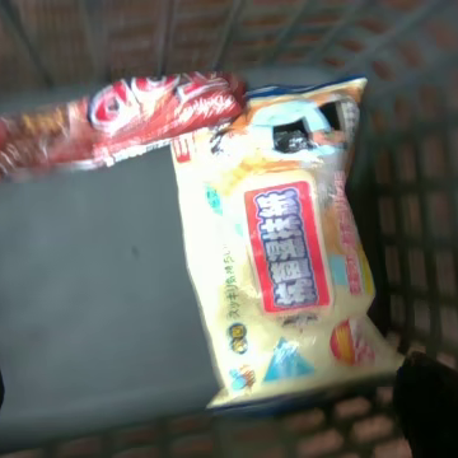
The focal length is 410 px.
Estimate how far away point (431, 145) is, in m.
0.238
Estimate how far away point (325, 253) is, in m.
0.259
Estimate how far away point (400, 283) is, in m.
0.280
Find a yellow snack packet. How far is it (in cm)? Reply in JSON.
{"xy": [281, 275], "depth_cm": 26.4}
